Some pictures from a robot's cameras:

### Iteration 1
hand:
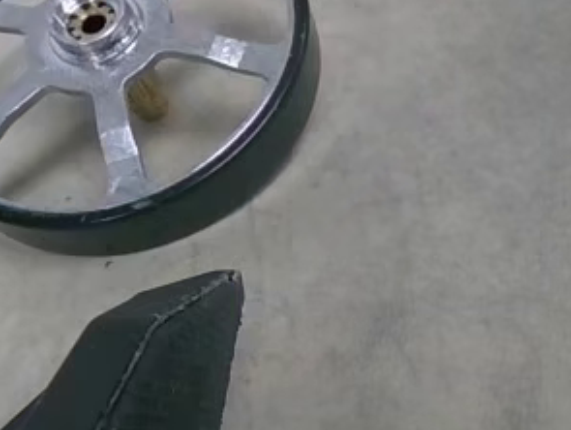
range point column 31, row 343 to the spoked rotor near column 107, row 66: 5 centimeters

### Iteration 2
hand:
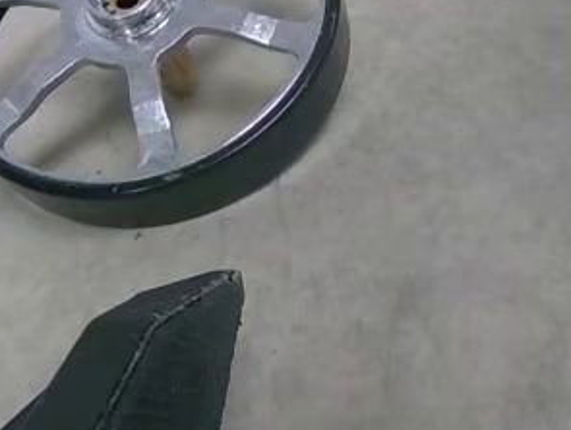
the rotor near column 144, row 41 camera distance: 15 centimeters
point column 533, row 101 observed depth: 15 centimeters

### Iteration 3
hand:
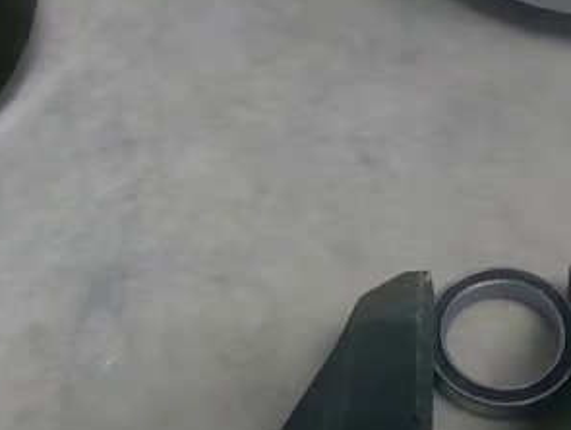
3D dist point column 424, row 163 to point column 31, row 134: 7 centimeters

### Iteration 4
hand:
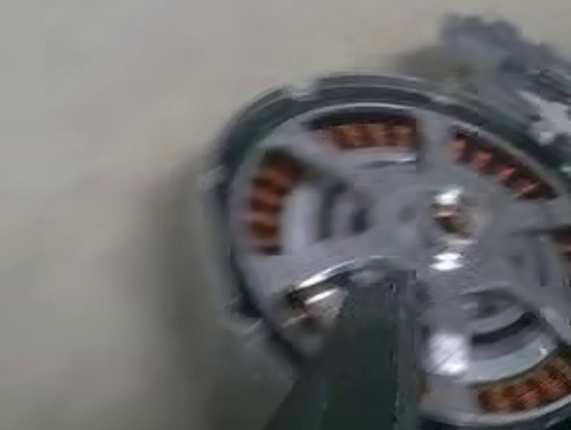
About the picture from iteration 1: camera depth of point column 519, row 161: 14 centimeters

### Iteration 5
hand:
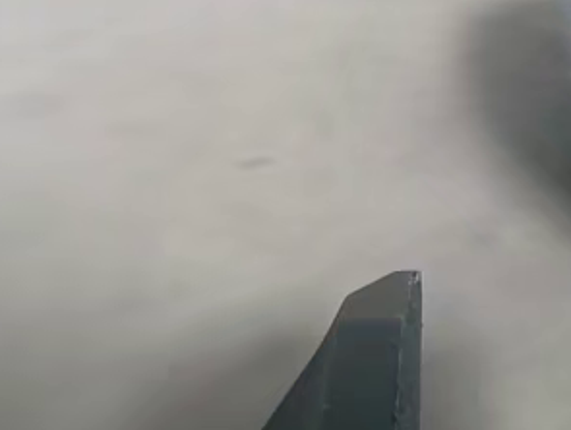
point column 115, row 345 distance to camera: 12 centimeters
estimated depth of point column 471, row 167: 15 centimeters
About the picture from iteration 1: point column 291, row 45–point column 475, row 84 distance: 4 centimeters

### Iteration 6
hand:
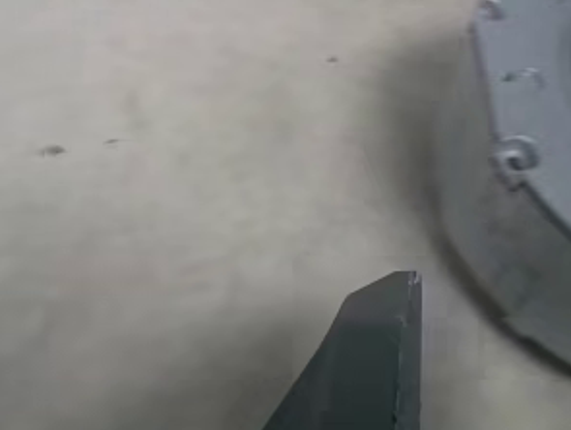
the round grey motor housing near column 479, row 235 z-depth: 13 centimeters
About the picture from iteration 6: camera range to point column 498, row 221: 13 centimeters
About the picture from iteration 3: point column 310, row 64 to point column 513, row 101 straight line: 4 centimeters
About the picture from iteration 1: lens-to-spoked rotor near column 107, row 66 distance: 15 centimeters
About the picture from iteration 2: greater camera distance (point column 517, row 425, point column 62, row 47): point column 62, row 47
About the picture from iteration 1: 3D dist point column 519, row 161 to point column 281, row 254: 5 centimeters
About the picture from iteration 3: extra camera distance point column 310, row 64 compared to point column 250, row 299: 3 centimeters
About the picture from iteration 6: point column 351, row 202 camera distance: 15 centimeters
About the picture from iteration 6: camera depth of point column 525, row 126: 12 centimeters
